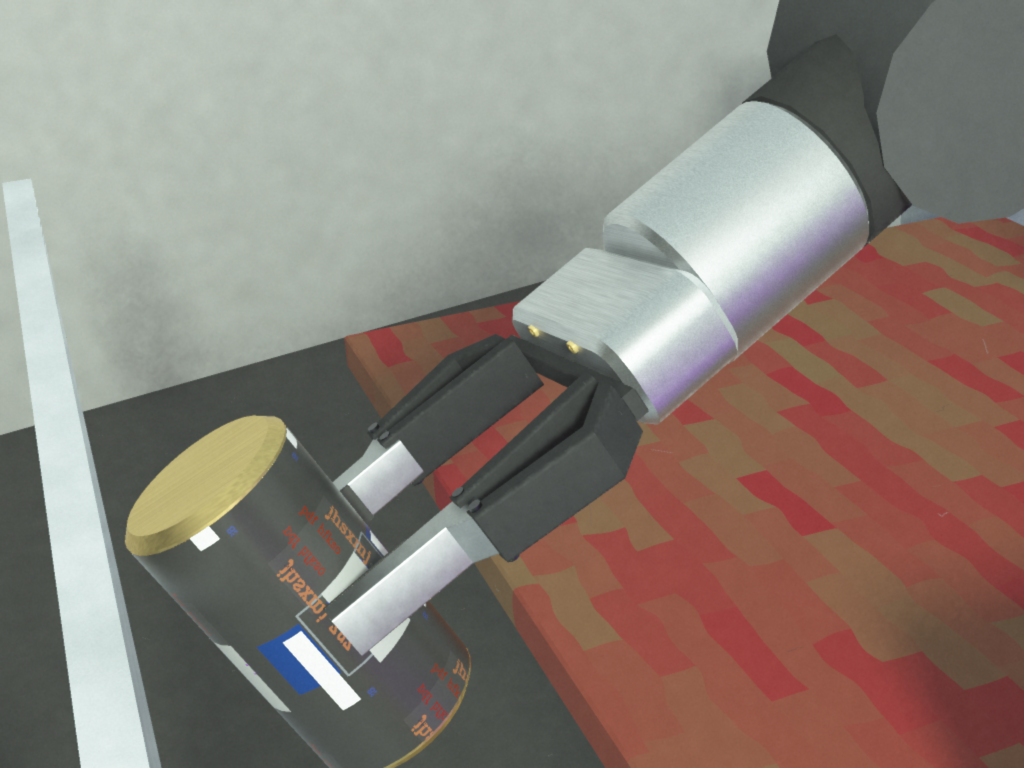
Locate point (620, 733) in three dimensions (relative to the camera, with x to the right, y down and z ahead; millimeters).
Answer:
(53, 172, 672)

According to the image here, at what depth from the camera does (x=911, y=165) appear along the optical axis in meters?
0.50

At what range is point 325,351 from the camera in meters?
3.13

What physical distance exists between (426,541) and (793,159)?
19.0 cm

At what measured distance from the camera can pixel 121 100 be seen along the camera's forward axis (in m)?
2.73

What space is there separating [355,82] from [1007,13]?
2.60 metres

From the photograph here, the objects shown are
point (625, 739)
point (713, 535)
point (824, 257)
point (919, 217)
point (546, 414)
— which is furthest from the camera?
point (919, 217)

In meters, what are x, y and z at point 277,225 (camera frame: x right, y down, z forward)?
(-0.517, -0.349, 3.006)

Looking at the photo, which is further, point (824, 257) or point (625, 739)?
point (625, 739)

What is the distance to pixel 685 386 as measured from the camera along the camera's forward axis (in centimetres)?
47.1

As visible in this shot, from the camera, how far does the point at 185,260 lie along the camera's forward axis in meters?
2.92

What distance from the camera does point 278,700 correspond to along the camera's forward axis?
46.8 cm

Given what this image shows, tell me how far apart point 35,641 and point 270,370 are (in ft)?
3.26

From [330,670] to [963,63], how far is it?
1.007 feet

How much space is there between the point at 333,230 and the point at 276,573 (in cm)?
269.3

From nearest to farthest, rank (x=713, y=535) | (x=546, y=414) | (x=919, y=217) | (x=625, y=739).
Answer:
1. (x=546, y=414)
2. (x=625, y=739)
3. (x=713, y=535)
4. (x=919, y=217)

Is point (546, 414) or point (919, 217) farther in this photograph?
point (919, 217)

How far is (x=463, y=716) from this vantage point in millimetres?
1983

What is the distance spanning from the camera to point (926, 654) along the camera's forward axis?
0.71m

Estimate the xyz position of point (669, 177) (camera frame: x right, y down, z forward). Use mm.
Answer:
(58, -76, 501)

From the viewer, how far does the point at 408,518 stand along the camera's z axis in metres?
2.47

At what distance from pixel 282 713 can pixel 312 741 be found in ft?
0.05

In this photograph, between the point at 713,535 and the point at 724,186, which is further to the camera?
the point at 713,535
